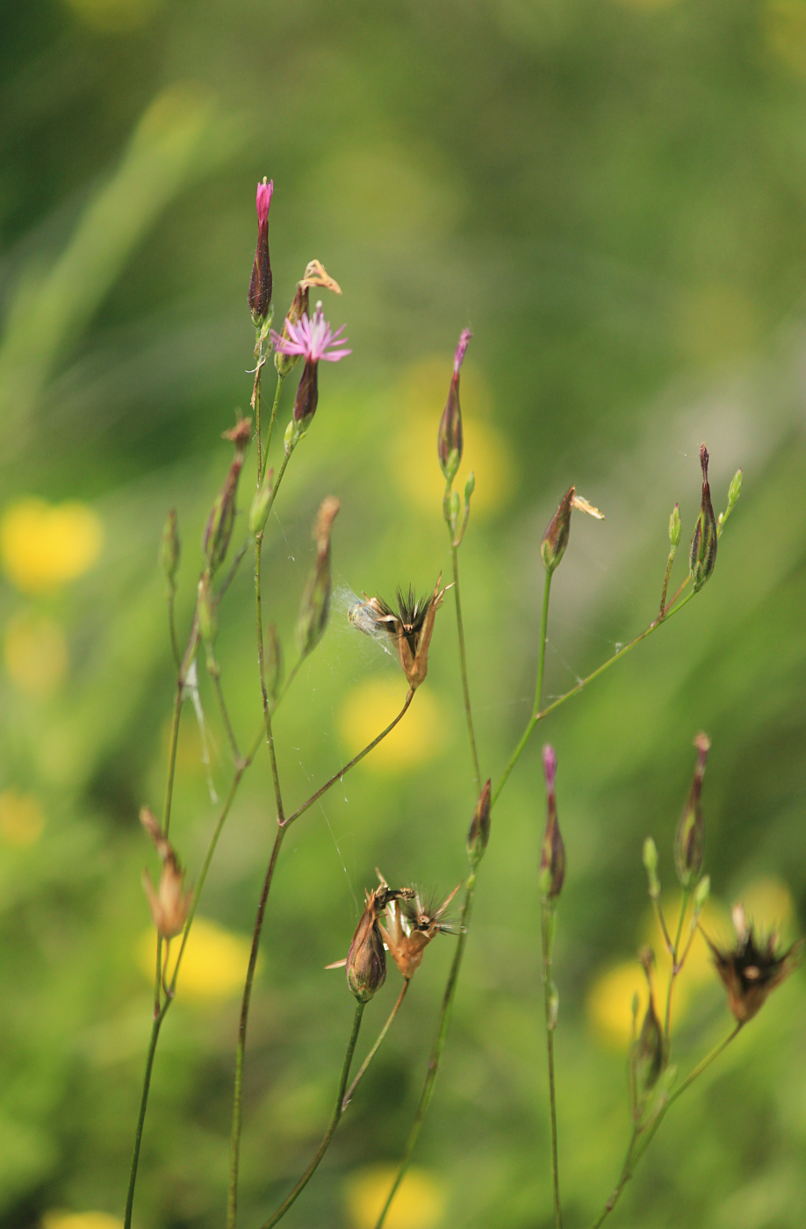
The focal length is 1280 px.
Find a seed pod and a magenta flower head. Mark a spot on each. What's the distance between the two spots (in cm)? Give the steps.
Seed pod: pixel (317, 584), depth ~ 15.9 cm
Magenta flower head: pixel (452, 418), depth ~ 17.7 cm
Offset in the image plane ~ 2.9 cm
Depth offset = 17.7 - 15.9 = 1.8 cm
Total distance = sqrt(offset in the image plane**2 + depth offset**2) = sqrt(2.9**2 + 1.8**2) = 3.4 cm
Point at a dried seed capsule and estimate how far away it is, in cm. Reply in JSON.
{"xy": [692, 822], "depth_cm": 17.2}
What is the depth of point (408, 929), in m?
0.175
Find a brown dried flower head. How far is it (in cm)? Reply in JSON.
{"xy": [169, 884], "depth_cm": 16.1}
